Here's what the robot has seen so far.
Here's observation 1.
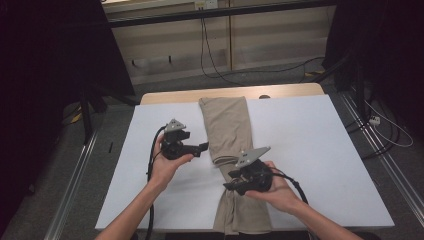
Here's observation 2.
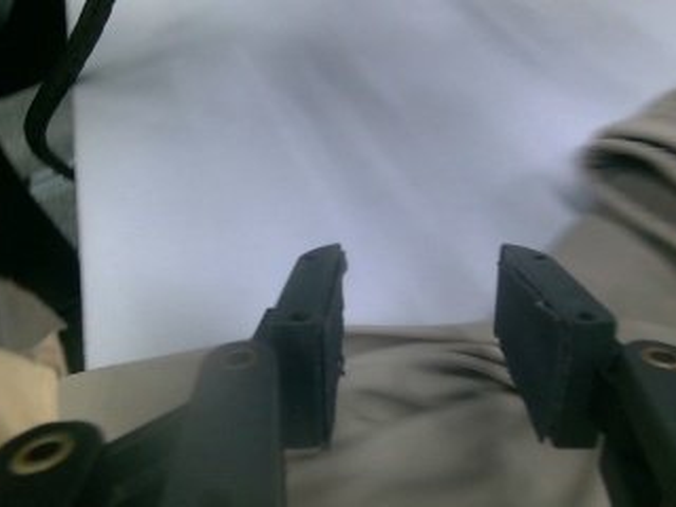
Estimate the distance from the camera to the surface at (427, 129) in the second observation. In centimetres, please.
Maybe 20.3 cm.

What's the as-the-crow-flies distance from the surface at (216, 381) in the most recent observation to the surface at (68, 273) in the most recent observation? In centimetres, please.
I get 43.7 cm.

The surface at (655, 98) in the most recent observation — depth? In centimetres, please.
It's roughly 18.7 cm from the lens.

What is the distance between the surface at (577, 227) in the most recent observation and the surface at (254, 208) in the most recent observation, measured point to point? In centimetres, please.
That's roughly 13.0 cm.

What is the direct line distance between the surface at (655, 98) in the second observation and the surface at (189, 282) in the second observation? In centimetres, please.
My estimate is 21.2 cm.

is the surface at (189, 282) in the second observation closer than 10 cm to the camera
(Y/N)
N

